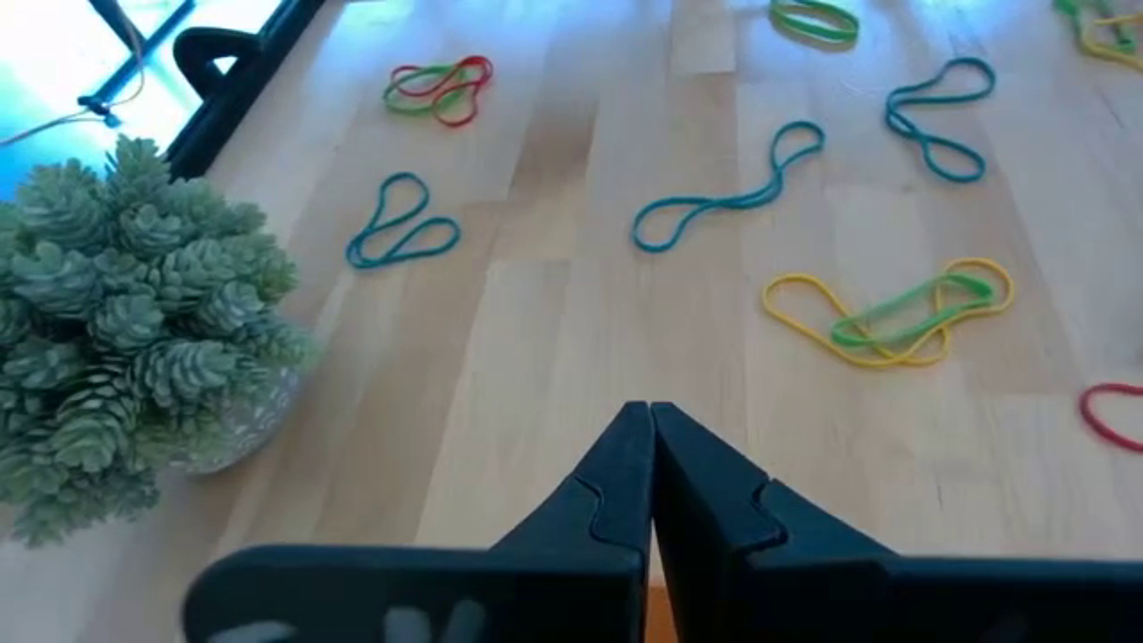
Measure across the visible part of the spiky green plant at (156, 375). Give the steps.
True span ≈ 13.9 cm
Edges: (156, 147), (156, 501)
Span in the image = 501 - 147 = 354 px
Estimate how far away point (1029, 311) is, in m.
0.270
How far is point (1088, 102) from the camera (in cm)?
33.9
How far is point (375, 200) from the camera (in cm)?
38.1
